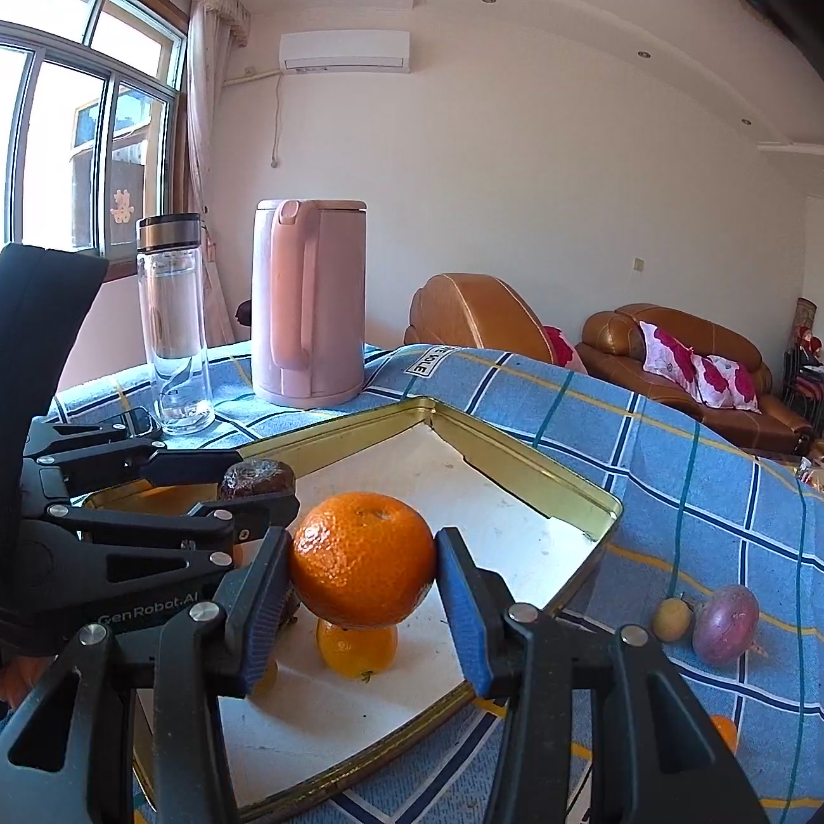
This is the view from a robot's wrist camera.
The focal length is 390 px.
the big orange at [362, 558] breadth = 4 centimetres
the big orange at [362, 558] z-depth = 10 centimetres
